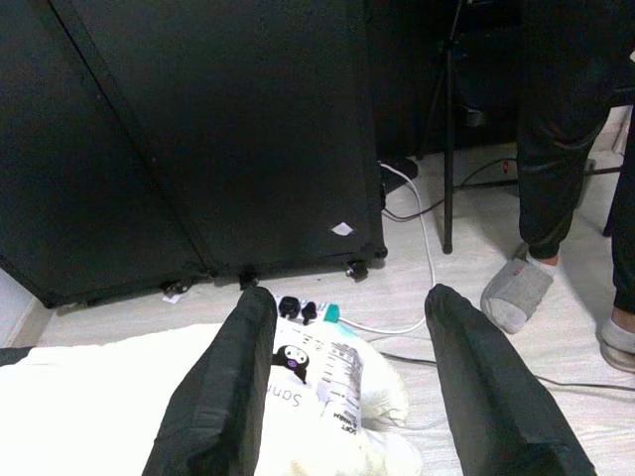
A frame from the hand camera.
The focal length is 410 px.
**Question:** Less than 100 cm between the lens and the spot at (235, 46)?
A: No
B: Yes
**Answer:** B

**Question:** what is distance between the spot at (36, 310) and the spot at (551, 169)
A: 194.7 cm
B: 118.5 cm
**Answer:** B

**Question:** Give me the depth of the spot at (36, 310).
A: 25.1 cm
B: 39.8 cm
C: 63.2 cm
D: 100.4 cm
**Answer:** D

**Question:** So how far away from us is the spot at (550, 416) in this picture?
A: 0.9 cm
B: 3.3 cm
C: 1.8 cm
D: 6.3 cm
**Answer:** D

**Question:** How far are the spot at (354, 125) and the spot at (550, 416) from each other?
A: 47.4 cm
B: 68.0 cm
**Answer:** B

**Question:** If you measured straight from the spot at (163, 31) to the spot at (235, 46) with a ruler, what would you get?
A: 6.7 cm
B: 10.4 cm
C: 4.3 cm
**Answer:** B

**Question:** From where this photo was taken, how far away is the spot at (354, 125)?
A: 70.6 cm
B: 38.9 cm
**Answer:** A

